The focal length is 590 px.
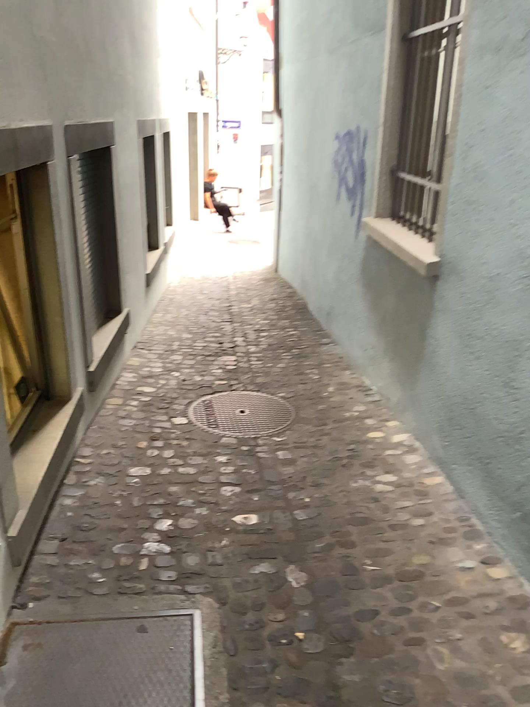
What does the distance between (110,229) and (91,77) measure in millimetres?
1079

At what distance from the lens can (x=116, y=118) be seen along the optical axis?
13.2ft

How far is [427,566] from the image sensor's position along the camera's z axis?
232 cm

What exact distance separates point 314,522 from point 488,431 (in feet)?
2.79

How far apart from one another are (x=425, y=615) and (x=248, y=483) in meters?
1.11

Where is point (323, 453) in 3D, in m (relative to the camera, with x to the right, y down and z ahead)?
(0.33, 0.59, 3.24)

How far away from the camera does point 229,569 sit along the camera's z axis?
90.7 inches

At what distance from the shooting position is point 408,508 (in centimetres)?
270

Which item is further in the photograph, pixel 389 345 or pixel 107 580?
pixel 389 345

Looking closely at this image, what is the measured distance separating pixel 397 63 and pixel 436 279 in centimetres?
165

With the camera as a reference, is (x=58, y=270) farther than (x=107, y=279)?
No

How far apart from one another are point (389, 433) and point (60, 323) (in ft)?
6.27

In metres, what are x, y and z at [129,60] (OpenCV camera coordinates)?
(-1.04, -2.21, 4.55)

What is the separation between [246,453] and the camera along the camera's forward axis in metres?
3.23

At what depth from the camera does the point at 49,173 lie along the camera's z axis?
262 centimetres

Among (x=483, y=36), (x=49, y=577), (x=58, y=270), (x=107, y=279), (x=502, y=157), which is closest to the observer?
(x=49, y=577)

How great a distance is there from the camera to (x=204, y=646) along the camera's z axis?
1926 mm

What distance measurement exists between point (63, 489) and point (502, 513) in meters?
1.94

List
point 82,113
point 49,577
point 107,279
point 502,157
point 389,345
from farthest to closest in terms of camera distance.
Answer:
1. point 107,279
2. point 389,345
3. point 82,113
4. point 502,157
5. point 49,577

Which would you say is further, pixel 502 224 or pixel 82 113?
pixel 82 113

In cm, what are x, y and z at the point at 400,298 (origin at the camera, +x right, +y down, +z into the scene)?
(85, -29, 364)

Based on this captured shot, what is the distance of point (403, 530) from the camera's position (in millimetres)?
2545

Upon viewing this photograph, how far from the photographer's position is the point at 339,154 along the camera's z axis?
16.3ft
